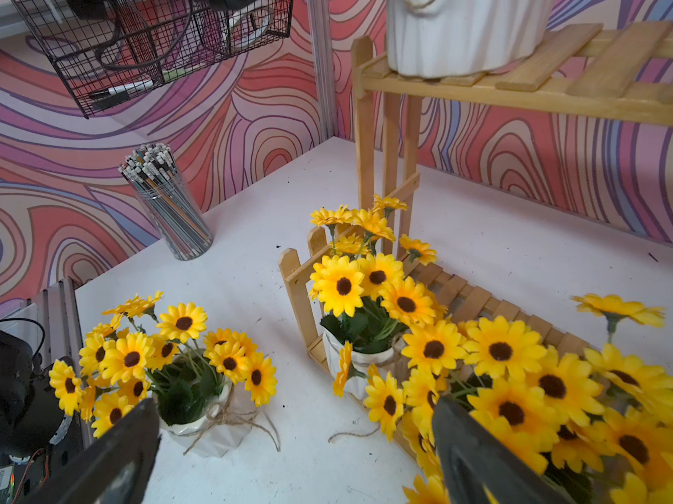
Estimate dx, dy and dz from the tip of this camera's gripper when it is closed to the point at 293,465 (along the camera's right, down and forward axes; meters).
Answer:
(-0.033, 0.156, 0.194)

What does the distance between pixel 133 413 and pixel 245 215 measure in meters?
0.55

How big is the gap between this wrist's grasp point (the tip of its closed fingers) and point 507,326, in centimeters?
13.8

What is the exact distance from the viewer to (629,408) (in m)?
0.17

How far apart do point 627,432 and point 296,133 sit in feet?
2.51

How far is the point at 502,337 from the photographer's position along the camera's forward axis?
176 millimetres

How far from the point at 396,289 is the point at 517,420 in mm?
88

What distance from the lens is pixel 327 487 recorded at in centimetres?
27.6

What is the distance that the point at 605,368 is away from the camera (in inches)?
6.93

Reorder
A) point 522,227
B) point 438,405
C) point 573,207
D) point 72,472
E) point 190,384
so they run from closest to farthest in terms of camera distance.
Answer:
point 72,472 → point 438,405 → point 190,384 → point 522,227 → point 573,207

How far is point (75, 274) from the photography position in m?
0.51

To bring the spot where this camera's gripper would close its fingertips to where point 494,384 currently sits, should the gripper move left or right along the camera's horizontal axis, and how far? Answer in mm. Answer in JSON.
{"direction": "right", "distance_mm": 95}

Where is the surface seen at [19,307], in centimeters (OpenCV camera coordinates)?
(-61.2, 10.0, 46.5)

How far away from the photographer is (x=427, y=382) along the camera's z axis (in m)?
0.18

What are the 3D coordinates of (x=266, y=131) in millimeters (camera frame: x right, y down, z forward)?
(-182, -288, 701)

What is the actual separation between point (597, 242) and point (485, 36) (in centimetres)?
42.6

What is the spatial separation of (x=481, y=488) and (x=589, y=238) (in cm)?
50.8

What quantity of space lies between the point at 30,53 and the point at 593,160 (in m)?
0.87

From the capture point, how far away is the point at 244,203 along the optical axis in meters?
0.63

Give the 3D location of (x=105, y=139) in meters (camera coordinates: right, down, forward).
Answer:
(-0.431, -0.196, 0.471)

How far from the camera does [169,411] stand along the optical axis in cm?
25.2

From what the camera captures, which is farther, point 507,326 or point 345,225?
point 345,225

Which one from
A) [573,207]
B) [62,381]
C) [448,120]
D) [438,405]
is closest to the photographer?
[438,405]

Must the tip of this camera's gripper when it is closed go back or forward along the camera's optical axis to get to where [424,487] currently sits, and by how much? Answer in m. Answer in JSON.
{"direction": "forward", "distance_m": 0.072}

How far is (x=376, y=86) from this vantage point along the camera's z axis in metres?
0.23

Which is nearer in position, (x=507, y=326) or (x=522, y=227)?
(x=507, y=326)
